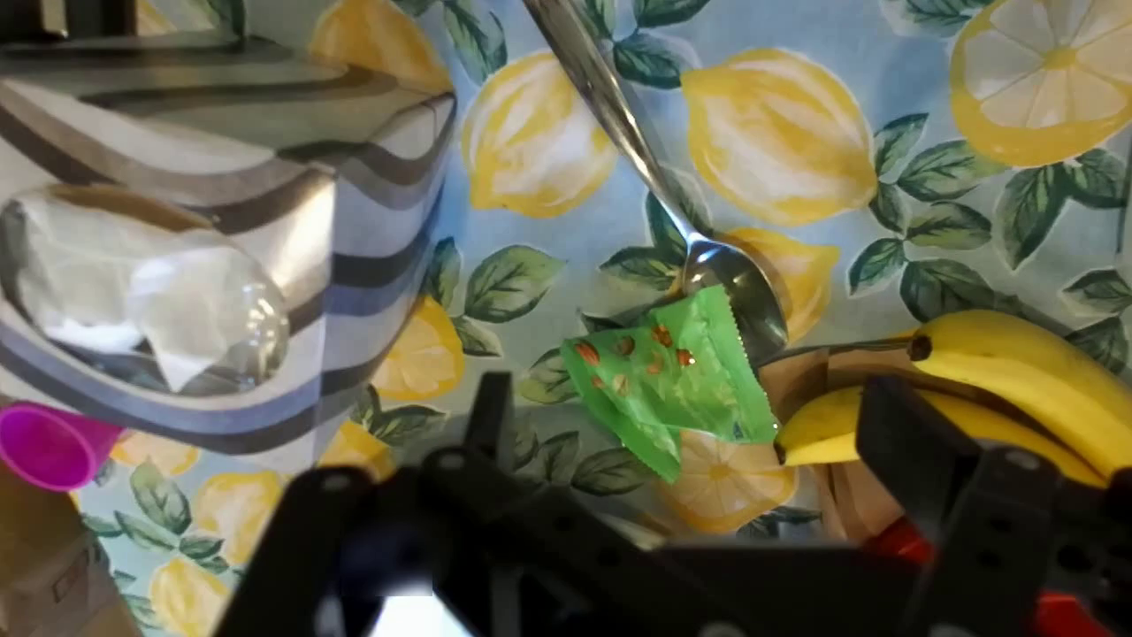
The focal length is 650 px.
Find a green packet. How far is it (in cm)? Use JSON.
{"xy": [671, 372], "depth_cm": 30.7}
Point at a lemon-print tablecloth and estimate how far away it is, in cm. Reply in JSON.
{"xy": [579, 251], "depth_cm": 31.1}
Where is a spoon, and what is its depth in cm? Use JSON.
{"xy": [632, 141], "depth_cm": 28.2}
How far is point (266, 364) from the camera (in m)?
0.201
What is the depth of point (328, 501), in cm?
10.2
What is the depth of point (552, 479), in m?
0.380
